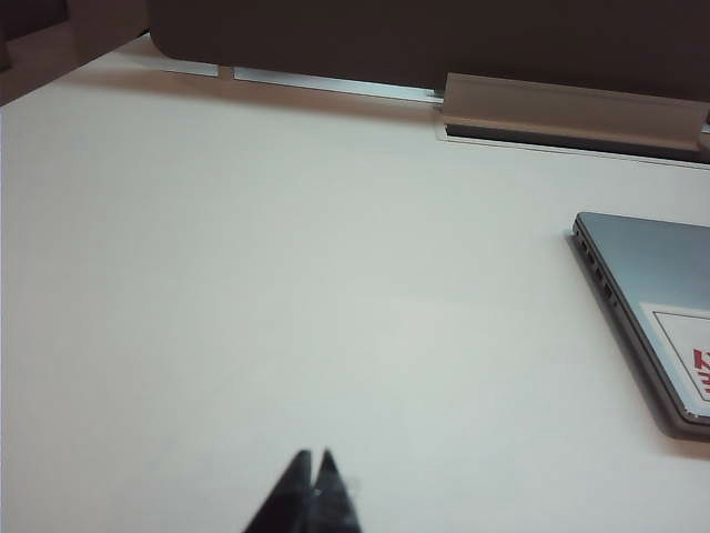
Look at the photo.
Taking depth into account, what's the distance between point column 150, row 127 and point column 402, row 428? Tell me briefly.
Just about 46.7 cm.

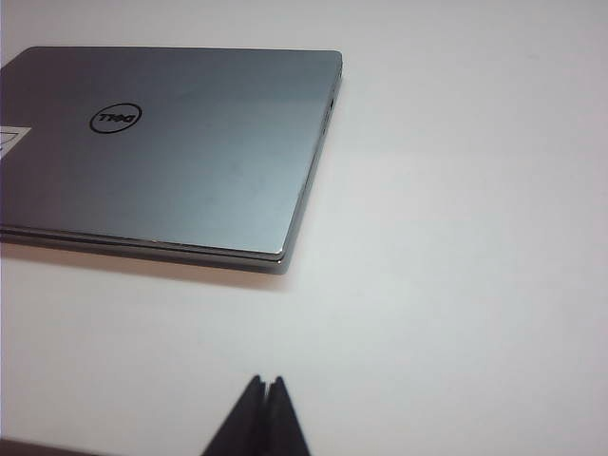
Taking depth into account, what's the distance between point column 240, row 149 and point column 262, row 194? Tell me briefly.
Just about 4.9 cm.

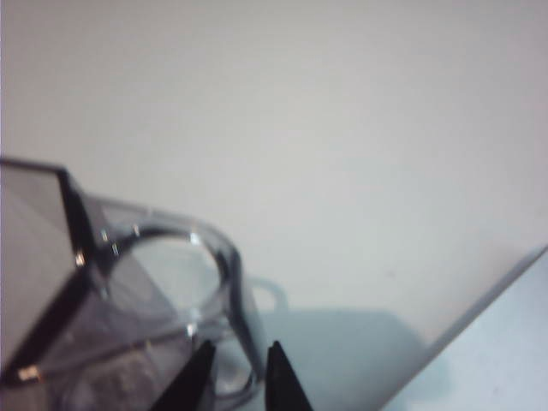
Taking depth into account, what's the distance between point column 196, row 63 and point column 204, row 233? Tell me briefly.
Just about 16.3 cm.

